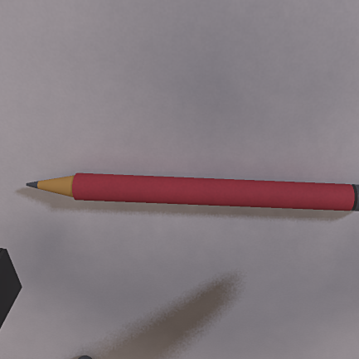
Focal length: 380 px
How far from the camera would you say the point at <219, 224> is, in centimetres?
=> approximately 12.9 centimetres
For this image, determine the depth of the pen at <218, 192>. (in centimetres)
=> approximately 11.1 centimetres
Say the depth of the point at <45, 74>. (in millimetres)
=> approximately 102 millimetres
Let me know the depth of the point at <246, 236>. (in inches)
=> approximately 5.2 inches
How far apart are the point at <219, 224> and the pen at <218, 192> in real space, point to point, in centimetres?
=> approximately 2.2 centimetres
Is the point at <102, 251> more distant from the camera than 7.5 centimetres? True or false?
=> true
